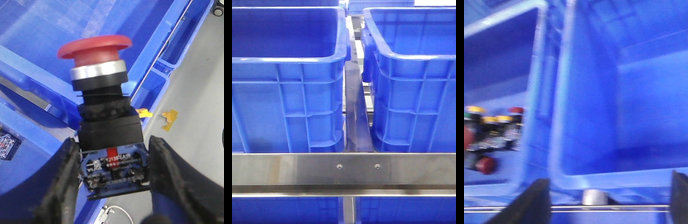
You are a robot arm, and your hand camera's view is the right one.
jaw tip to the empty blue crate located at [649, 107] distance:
36.4 cm
